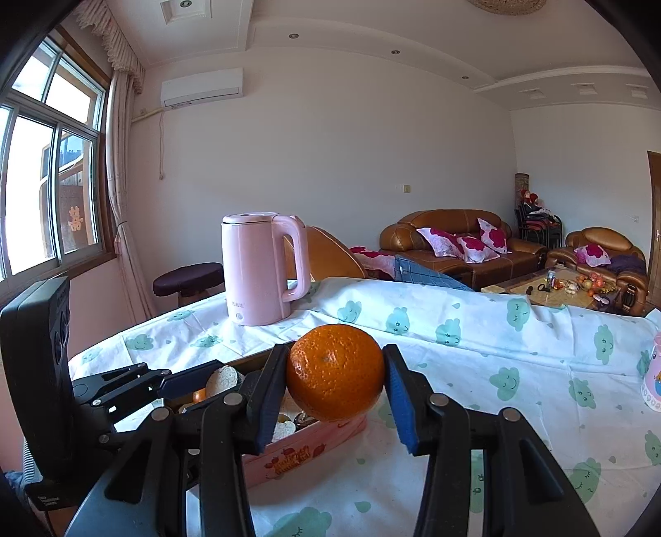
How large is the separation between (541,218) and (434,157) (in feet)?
6.182

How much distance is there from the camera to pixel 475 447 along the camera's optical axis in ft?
0.191

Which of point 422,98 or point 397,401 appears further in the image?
point 422,98

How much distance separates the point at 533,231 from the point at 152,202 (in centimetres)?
469.5

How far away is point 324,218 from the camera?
2427 millimetres

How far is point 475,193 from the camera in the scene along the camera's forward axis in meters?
2.990

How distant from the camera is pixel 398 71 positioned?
2.225 m

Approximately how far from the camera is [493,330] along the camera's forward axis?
0.339 meters

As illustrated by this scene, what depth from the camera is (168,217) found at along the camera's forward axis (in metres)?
1.916

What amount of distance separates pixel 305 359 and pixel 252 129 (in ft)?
8.241

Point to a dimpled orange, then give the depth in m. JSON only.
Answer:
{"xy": [336, 371], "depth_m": 0.097}

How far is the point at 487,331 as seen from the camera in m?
0.344

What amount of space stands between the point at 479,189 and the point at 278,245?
140.57 inches

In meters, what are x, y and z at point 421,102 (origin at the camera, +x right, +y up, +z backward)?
(1.098, 2.279, -2.428)

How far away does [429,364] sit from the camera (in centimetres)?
33.1

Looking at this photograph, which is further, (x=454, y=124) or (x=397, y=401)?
(x=454, y=124)

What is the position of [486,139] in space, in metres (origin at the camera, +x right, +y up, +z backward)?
(2.313, 2.212, -2.870)

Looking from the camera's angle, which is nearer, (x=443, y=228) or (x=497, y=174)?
(x=443, y=228)
